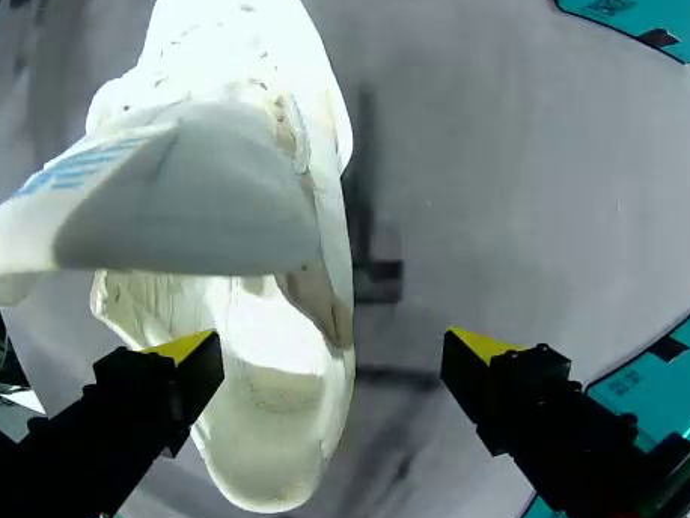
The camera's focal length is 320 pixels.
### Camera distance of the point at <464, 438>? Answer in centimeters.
24.9 centimeters

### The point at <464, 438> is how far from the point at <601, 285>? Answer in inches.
7.4 inches

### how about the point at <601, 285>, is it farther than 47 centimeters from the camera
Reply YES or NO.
NO

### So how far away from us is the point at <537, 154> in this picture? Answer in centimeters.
19.2 centimeters

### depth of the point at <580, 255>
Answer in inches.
8.4 inches

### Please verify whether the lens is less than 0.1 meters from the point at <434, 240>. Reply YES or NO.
NO

